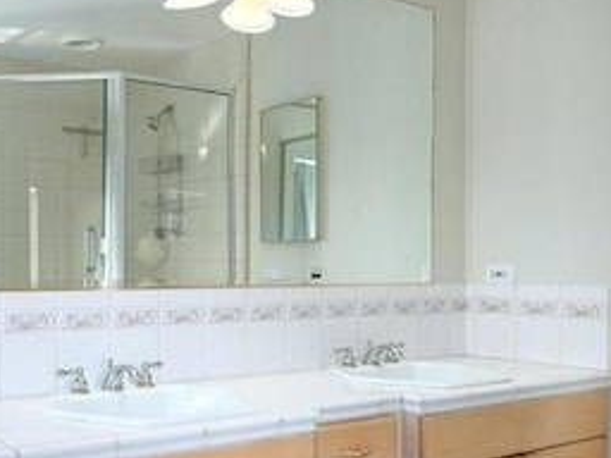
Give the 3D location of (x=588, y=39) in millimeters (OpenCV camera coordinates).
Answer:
(897, -610, 2840)

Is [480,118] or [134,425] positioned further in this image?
[480,118]

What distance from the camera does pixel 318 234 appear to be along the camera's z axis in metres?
2.64

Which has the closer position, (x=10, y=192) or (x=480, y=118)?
(x=10, y=192)

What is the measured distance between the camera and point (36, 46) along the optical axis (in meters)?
1.97

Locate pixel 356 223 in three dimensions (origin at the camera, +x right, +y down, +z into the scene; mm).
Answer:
(164, -13, 2773)

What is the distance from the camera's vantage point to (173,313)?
214cm

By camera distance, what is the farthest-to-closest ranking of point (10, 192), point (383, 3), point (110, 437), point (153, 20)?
point (383, 3)
point (153, 20)
point (10, 192)
point (110, 437)

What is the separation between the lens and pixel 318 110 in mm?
2694

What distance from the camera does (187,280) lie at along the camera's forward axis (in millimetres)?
2220

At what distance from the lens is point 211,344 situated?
223 centimetres

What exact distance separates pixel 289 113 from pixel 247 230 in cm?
44

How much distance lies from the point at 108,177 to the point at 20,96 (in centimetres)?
34

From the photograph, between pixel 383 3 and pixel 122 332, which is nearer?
pixel 122 332

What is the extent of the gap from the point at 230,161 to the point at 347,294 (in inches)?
24.9

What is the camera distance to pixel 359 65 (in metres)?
2.81

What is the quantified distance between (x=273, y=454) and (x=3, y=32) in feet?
4.16

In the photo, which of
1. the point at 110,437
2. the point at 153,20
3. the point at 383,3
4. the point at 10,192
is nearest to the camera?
the point at 110,437

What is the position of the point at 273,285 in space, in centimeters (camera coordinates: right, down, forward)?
(-11, 18, 244)

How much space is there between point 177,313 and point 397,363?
852 millimetres

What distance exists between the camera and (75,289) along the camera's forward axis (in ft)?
6.41

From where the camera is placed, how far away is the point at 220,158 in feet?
7.83

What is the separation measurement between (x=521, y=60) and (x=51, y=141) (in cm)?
179
